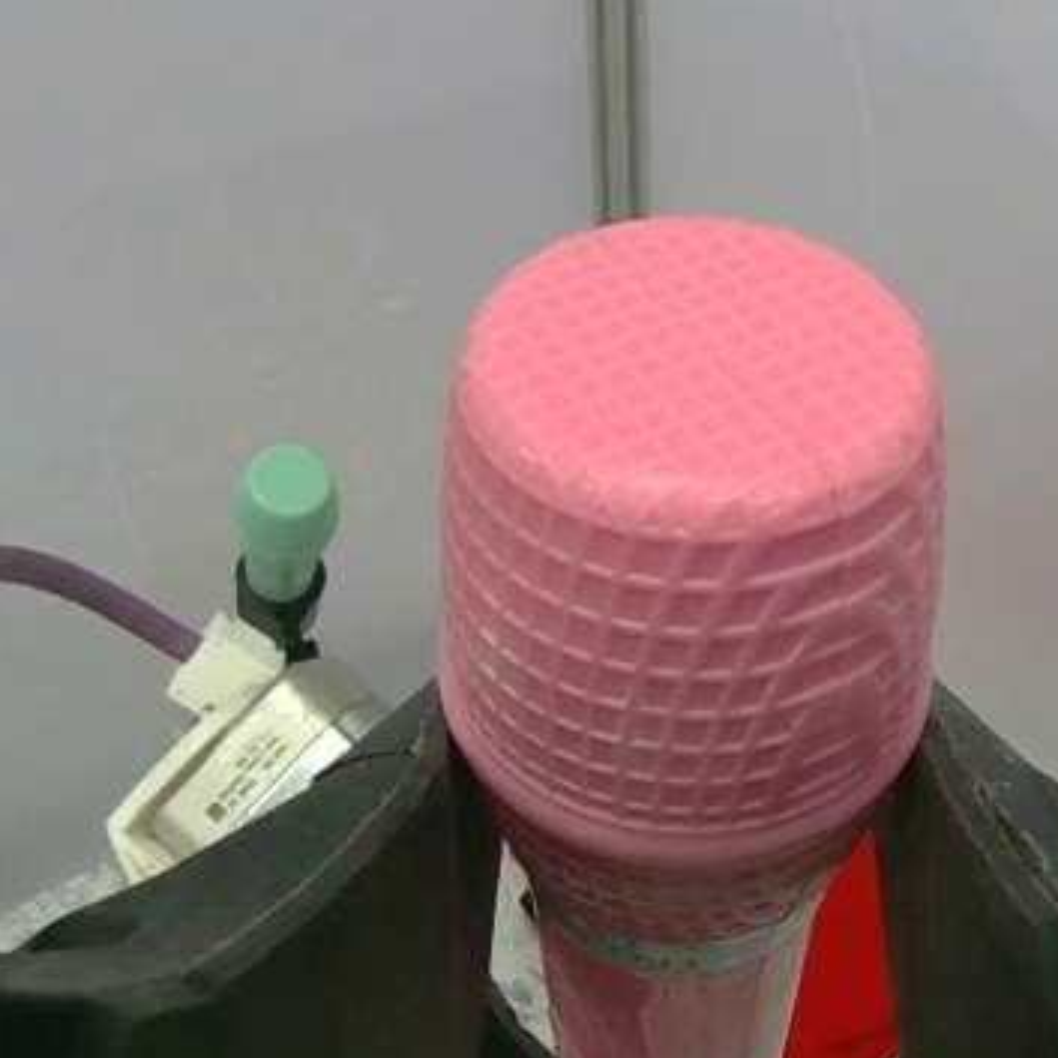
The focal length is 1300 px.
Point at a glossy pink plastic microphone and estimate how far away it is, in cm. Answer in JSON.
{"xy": [696, 472], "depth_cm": 9.0}
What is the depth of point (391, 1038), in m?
0.091
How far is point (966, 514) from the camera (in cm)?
84.6
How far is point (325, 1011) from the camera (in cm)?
7.6
